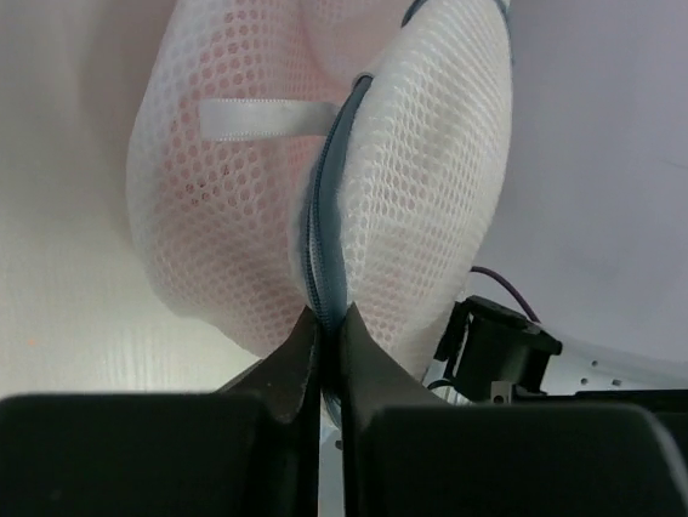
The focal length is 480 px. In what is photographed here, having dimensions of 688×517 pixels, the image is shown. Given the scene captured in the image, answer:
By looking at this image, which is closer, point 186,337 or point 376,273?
point 376,273

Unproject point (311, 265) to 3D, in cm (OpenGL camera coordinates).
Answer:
(-0.9, -0.2, -13.1)

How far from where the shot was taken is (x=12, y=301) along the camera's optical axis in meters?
0.157

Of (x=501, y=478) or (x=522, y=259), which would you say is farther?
(x=522, y=259)

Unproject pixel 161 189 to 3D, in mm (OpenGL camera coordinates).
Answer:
(-56, 21, -144)

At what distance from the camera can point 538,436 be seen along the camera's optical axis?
0.032 meters

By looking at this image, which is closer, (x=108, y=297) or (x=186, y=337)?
(x=108, y=297)

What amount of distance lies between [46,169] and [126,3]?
0.208 feet

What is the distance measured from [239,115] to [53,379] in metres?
0.128

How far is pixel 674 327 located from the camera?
651 mm

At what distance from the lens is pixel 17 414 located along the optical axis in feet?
0.109

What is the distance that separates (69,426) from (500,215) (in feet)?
2.424

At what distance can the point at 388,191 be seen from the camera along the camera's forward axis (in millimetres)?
154

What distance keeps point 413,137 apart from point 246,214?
61mm

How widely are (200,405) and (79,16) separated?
162mm

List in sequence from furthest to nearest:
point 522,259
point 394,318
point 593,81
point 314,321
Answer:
point 522,259
point 593,81
point 394,318
point 314,321

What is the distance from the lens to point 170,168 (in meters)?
0.141

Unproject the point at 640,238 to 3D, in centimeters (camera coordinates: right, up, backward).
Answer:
(39.5, 2.7, -63.7)

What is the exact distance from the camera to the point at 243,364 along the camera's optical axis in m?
0.294

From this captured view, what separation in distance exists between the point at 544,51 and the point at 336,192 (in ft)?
1.989

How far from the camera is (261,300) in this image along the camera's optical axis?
156 millimetres

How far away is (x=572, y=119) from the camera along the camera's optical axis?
631mm

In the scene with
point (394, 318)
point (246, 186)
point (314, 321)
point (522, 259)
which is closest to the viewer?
point (314, 321)
